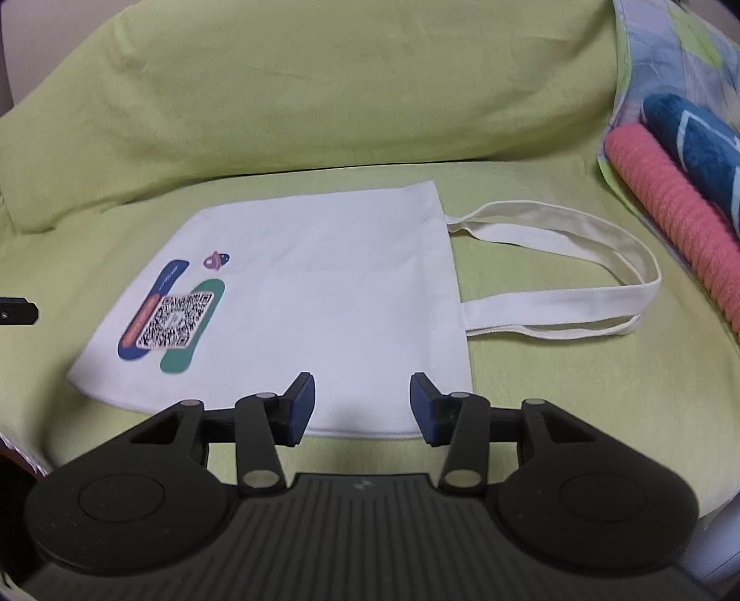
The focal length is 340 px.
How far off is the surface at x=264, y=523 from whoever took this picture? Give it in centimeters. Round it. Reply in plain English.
The camera is separated from the surface at x=264, y=523 by 5 centimeters.
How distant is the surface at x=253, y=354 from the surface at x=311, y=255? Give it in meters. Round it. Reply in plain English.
A straight line from the surface at x=311, y=255 to the surface at x=253, y=354 would be 0.14 meters long.
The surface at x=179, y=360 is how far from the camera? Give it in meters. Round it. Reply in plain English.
The surface at x=179, y=360 lies at roughly 0.29 meters from the camera.
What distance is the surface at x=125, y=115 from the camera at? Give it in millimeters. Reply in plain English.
In camera coordinates, the surface at x=125, y=115 has a depth of 513 millimeters.
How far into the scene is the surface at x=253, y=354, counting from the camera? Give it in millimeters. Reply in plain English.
The distance between the lens and the surface at x=253, y=354 is 284 millimeters.
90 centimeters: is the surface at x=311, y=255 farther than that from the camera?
Nope.
